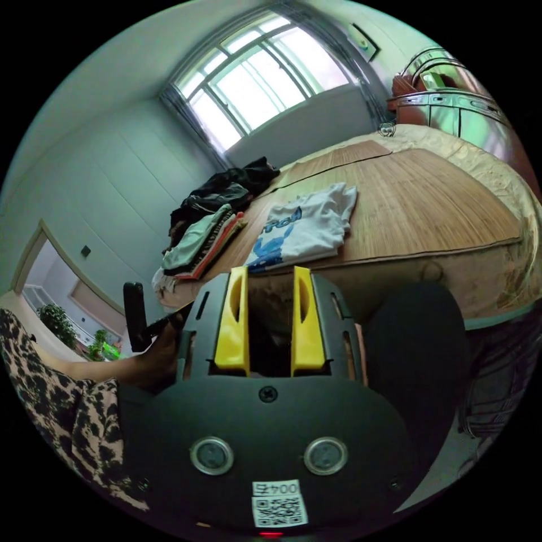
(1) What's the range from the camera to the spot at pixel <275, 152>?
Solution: About 1984 mm
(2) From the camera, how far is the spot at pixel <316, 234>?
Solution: About 400 mm
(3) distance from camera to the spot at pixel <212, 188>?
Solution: About 1143 mm
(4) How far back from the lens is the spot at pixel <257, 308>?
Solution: About 496 mm
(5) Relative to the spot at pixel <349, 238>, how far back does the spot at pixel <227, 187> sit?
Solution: About 781 mm
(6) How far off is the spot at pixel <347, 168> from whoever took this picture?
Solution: About 675 mm
